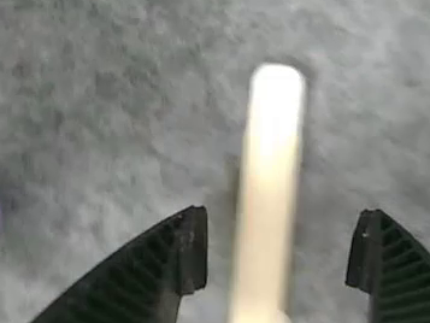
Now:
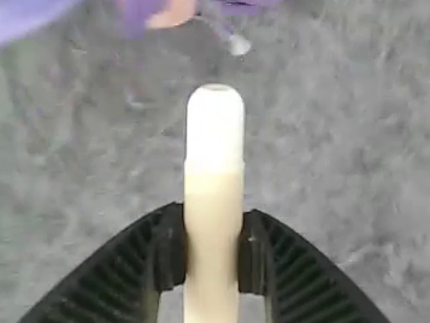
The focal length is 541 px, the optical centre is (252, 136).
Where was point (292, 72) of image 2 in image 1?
out of view
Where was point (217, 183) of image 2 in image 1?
moved
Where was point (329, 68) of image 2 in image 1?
out of view
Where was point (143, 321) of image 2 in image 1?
on the gripper
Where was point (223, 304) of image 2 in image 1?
moved
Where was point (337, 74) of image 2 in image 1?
out of view
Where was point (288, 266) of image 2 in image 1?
on the gripper
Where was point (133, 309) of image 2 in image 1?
on the gripper
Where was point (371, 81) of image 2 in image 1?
out of view
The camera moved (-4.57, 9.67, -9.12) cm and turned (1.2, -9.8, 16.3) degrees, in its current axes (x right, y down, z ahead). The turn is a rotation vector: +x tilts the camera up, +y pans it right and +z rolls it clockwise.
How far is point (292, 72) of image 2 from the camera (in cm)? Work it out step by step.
Same point in image 1: out of view, so can't triangulate
Estimated depth ≈ 23.4 cm
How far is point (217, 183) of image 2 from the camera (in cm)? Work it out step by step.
Same point in image 1: it moved, so can't triangulate
Estimated depth ≈ 11.6 cm
